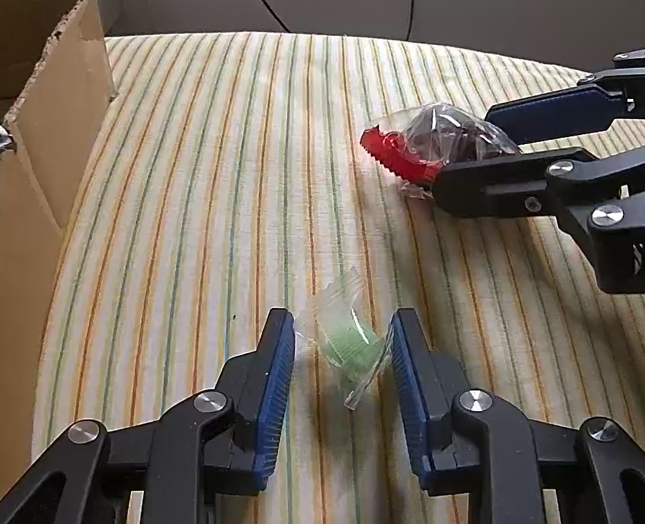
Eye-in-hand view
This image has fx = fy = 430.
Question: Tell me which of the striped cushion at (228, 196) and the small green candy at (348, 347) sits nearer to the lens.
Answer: the small green candy

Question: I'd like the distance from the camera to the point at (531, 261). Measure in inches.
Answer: 6.0 in

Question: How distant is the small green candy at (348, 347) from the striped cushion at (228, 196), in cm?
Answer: 7.5 cm

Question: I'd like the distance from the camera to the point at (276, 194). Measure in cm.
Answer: 16.0 cm

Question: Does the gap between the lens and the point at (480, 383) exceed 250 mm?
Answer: no

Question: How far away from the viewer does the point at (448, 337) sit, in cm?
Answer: 13.5 cm

